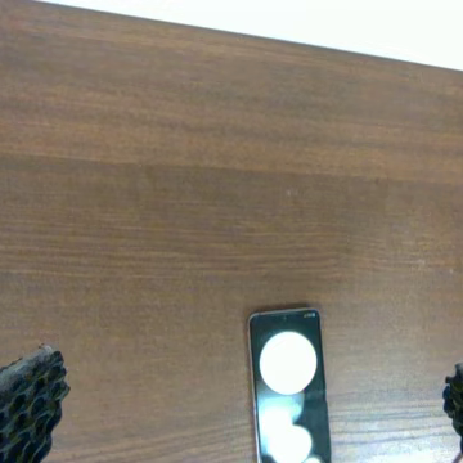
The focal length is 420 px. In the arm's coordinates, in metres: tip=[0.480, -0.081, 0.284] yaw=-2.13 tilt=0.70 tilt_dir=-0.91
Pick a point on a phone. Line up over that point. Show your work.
Phone: at (283, 329)
Where the gripper would land: (170, 330)
Offset right in the image: about 0.104 m
Offset up in the image: about 0.001 m
Image right, in the arm's axes = (cos(yaw), sin(yaw)) = (cos(-2.13), sin(-2.13)) = (-0.531, -0.848)
Image up, in the arm's axes = (-sin(yaw), cos(yaw)) = (0.848, -0.531)
Move = offset right * image right + offset up * image up = 0.104 * (-0.531, -0.848) + 0.001 * (0.848, -0.531) = (-0.054, -0.089) m
Goal = tip + move = (0.480, -0.081) + (-0.054, -0.089) = (0.426, -0.170) m
Distance to move = sqrt((-0.054)^2 + (-0.089)^2) = 0.104 m
Lined up before moving (within 0.02 m)? 0.104 >= 0.02, so no
